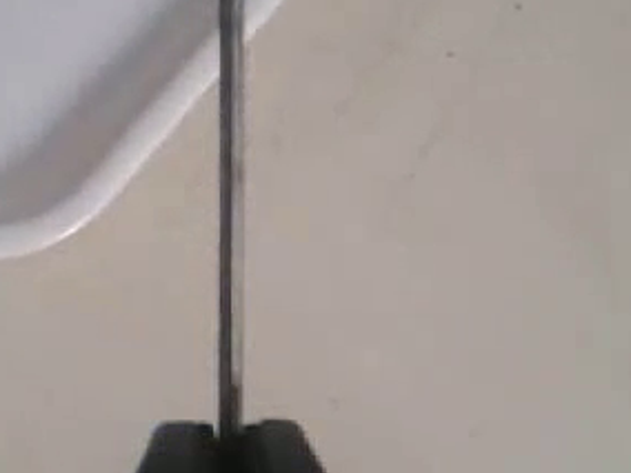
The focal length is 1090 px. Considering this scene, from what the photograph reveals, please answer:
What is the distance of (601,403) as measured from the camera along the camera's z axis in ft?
0.793

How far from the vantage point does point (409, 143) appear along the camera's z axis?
0.239m

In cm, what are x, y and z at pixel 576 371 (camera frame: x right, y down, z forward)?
(5.5, 2.9, 24.1)

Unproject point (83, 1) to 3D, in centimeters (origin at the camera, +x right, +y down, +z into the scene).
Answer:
(-4.8, -4.9, 22.3)

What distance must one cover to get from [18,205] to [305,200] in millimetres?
60

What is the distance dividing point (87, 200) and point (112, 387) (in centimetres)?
3.7

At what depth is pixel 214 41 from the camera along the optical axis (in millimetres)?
221

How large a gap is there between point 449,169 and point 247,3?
0.057m

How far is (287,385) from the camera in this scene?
0.223 metres

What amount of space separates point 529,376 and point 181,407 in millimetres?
75

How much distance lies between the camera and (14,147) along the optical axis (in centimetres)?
21.3

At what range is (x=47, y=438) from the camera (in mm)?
208

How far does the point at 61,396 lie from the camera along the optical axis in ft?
0.688

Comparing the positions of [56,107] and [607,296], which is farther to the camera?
[607,296]

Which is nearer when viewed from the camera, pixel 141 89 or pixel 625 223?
pixel 141 89

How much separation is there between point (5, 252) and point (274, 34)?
0.075m

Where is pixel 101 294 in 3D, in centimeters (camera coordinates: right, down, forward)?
(-4.3, 1.2, 21.5)

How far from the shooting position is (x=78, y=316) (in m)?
0.213

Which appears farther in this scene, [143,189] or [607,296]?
[607,296]

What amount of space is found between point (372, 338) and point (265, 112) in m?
0.052

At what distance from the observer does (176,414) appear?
8.48 inches
